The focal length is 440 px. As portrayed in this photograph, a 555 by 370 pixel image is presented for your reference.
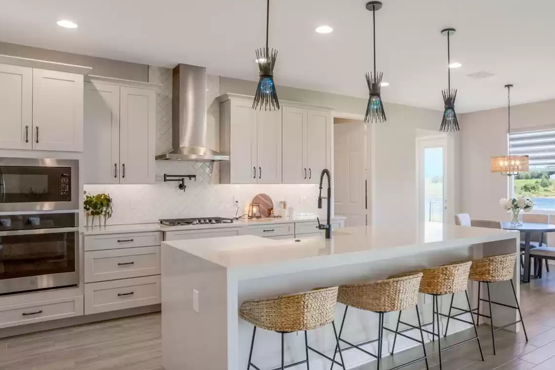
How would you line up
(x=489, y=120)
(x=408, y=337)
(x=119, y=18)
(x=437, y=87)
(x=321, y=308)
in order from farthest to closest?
1. (x=489, y=120)
2. (x=437, y=87)
3. (x=119, y=18)
4. (x=408, y=337)
5. (x=321, y=308)

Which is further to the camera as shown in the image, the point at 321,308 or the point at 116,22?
the point at 116,22

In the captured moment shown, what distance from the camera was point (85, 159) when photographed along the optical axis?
14.8 ft

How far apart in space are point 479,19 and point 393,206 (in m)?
4.04

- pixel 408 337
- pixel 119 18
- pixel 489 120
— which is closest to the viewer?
pixel 408 337

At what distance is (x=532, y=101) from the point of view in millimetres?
6806

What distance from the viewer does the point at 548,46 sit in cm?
408

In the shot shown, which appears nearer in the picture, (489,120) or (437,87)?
(437,87)

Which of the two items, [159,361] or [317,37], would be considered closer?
[159,361]

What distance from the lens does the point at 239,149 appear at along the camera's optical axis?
530 cm

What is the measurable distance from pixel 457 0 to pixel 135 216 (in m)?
3.84

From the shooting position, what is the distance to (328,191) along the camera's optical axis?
303 centimetres

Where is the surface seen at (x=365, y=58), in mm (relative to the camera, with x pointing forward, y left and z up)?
(4631, -951, 1359)

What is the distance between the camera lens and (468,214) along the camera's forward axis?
23.0 feet

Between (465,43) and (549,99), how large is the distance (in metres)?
3.60

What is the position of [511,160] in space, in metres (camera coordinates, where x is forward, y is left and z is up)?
(5.84, -3.26, 0.35)

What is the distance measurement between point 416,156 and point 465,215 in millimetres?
2208

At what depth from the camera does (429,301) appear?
3.66 metres

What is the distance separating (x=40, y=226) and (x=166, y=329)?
1729 millimetres

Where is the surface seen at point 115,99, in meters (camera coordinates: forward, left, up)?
(4.62, 1.65, 0.88)

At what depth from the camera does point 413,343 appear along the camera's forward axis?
3463 mm

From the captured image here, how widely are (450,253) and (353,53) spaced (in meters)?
2.20

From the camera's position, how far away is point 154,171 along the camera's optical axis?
4866 mm
